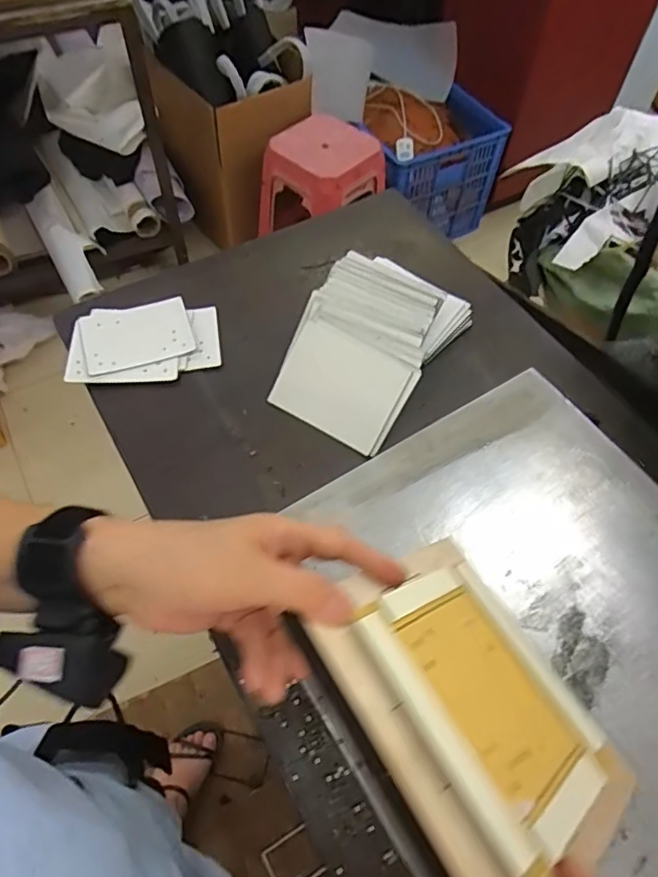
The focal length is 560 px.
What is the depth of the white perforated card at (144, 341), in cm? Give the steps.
Endpoints: (82, 347), (190, 326)
Actual span: about 10.7 cm
Span in the image = sqrt((190 - 82)^2 + (347 - 326)^2) = 110 px
Distance from the camera = focal length * actual span / span in the image = 560 * 10.7 / 110 = 54.5 cm
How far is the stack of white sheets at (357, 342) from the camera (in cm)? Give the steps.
Endpoints: (411, 272), (323, 433)
Actual span: about 17.1 cm
Span in the image = sqrt((411 - 323)^2 + (433 - 272)^2) = 183 px
Distance from the camera = focal length * actual span / span in the image = 560 * 17.1 / 183 = 52.3 cm
